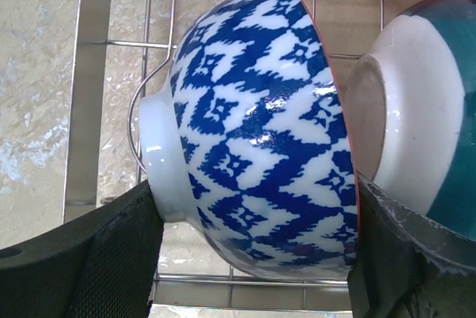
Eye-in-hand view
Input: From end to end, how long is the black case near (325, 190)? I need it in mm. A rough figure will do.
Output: I don't see the black case anywhere in the frame.
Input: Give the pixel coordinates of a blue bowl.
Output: (253, 127)
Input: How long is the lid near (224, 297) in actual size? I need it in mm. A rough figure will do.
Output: I don't see the lid anywhere in the frame.
